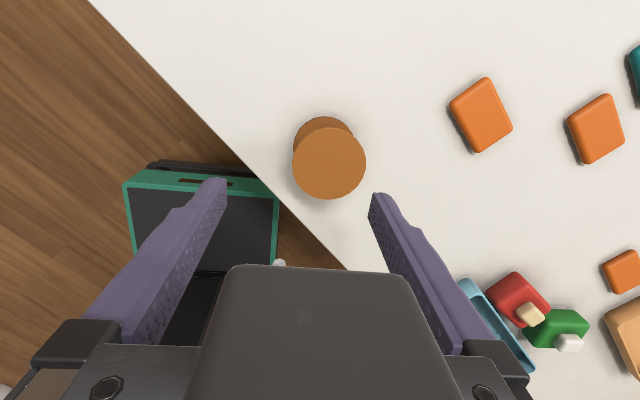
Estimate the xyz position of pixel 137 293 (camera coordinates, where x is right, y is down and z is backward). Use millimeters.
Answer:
(-49, 25, -81)

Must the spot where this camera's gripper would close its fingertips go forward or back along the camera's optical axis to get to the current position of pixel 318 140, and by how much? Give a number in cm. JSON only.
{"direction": "forward", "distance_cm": 4.6}

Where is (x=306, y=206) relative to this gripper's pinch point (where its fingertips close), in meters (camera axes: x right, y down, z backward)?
(-0.002, 0.007, -0.124)

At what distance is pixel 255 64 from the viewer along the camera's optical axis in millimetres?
235

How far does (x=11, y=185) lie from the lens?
0.973m

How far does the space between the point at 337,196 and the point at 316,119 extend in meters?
0.070

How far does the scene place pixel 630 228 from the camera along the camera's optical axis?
1.085ft

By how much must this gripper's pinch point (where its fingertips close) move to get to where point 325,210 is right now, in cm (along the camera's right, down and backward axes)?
(1.7, 1.1, -12.8)

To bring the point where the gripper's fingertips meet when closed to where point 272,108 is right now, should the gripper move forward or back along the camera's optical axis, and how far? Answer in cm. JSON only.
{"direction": "forward", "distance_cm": 8.2}

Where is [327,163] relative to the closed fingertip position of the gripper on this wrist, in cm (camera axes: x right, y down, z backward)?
(1.7, -2.6, -5.4)

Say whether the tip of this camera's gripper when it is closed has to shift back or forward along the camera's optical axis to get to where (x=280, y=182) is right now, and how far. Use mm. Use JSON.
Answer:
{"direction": "forward", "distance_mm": 111}

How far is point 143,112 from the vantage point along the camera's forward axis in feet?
2.960

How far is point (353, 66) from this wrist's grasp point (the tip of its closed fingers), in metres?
0.135

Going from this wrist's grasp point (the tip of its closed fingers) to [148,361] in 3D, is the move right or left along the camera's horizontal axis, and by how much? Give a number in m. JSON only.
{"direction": "left", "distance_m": 0.020}

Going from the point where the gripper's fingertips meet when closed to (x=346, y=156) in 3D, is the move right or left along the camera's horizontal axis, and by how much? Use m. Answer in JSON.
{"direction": "right", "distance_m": 0.031}

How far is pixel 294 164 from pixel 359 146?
1.96 inches

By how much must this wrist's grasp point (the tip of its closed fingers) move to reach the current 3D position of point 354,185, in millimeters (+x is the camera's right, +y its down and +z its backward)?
(38, -10, -63)

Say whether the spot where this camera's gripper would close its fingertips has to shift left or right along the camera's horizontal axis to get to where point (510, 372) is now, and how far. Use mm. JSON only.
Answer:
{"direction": "right", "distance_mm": 57}

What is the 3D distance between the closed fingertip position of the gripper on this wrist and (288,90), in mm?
119

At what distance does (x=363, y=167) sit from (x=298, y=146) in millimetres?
52
